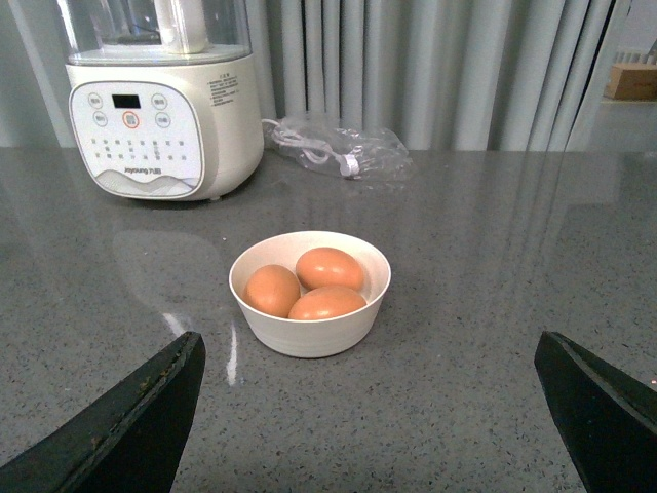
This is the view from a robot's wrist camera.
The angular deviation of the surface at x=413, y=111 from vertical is 2 deg.
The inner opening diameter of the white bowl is 109 mm.
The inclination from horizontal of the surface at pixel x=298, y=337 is 75 deg.
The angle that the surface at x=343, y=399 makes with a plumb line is 90 deg.
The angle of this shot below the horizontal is 30 deg.
